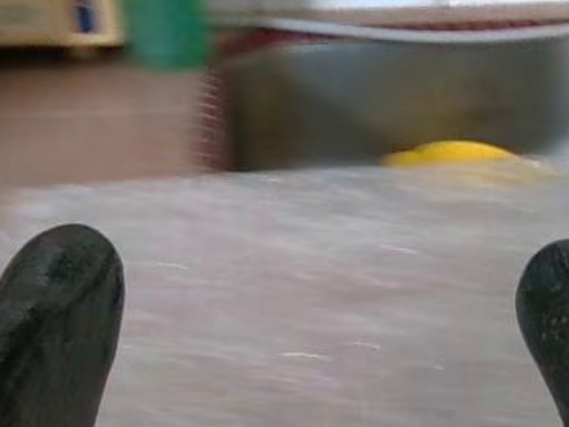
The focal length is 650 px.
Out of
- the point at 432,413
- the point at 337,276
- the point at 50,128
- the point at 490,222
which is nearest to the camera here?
the point at 432,413

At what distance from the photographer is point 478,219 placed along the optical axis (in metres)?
0.25

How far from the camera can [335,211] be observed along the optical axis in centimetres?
26.2

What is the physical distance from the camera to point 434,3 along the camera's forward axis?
2.161 feet

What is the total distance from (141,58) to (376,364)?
1.182ft

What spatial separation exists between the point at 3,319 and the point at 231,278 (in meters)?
0.15

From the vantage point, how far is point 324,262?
0.755 ft

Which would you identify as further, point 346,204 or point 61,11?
point 61,11

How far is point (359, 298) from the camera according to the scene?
21.0cm

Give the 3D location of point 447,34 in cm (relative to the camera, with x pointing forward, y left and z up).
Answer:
(58.4, -14.6, 16.2)

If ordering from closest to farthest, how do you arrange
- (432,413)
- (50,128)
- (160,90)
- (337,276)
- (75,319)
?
(75,319)
(432,413)
(337,276)
(50,128)
(160,90)

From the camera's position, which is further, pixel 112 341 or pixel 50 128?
pixel 50 128

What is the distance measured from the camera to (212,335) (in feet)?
0.65

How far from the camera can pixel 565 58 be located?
59.7cm

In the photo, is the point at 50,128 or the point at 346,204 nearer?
the point at 346,204

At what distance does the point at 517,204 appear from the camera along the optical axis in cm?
26.1

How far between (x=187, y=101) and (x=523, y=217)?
252 millimetres

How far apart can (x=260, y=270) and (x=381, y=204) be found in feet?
0.21

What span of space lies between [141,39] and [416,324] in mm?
348

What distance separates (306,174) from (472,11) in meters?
0.43

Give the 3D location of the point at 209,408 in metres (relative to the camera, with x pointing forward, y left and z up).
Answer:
(0.172, 0.020, -0.053)

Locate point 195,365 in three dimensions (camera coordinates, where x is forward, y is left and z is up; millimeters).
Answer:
(186, 26, -45)

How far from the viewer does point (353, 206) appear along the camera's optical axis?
0.27 m
